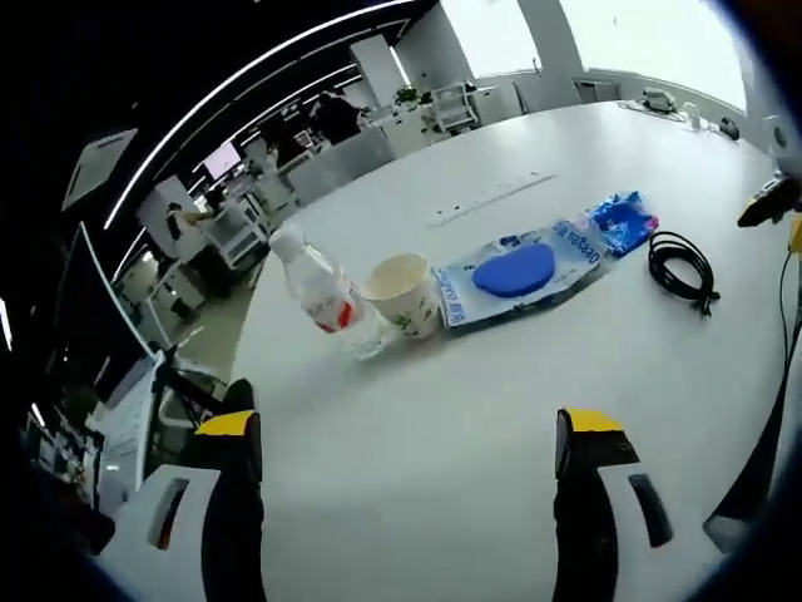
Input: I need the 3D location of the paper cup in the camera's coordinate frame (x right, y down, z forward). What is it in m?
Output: -0.004, -0.001, 0.250
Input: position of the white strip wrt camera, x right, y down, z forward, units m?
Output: 0.156, -0.183, 0.457
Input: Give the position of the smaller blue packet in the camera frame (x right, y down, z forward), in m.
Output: 0.305, -0.112, 0.280
